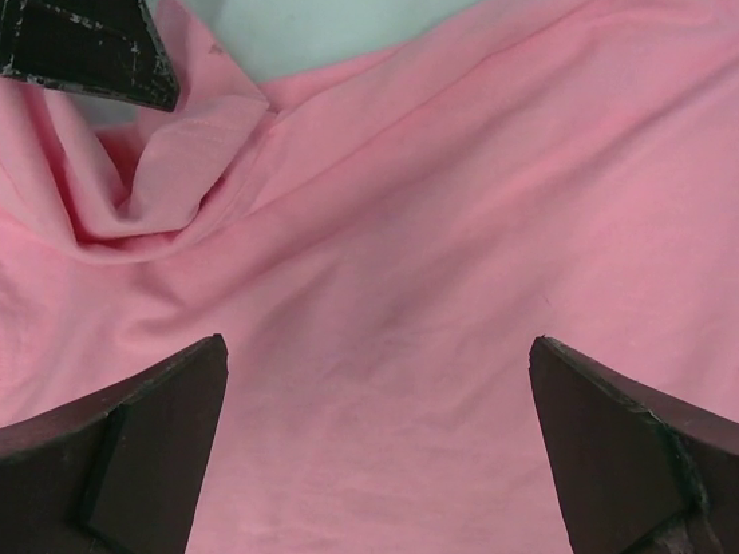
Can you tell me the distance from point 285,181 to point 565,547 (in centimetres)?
23.5

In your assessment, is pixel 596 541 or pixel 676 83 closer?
pixel 596 541

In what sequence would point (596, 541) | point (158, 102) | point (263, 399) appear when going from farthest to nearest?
point (263, 399), point (158, 102), point (596, 541)

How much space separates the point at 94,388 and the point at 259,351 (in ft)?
0.262

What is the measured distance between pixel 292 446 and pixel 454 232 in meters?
0.133

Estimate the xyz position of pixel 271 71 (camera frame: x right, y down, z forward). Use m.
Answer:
(-0.049, -0.103, 0.265)

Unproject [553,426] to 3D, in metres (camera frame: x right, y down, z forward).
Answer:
(0.046, 0.037, 0.128)

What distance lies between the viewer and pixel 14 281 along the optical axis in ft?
0.832

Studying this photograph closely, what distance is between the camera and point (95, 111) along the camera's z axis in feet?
0.855

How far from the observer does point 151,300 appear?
25.4 centimetres

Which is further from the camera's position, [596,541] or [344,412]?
[344,412]

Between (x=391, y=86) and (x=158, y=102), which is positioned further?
(x=391, y=86)

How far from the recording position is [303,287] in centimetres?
25.4

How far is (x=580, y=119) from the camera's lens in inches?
10.50

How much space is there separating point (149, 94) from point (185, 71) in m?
0.040

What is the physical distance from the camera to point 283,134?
259mm

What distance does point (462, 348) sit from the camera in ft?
0.861

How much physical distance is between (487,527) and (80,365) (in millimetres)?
216

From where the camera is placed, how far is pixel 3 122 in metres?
0.213

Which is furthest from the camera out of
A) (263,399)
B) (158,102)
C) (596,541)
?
(263,399)

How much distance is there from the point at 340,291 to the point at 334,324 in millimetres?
17

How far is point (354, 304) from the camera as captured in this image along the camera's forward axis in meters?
0.257

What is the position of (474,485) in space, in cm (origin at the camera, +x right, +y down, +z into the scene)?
(5.3, 10.6, 26.1)
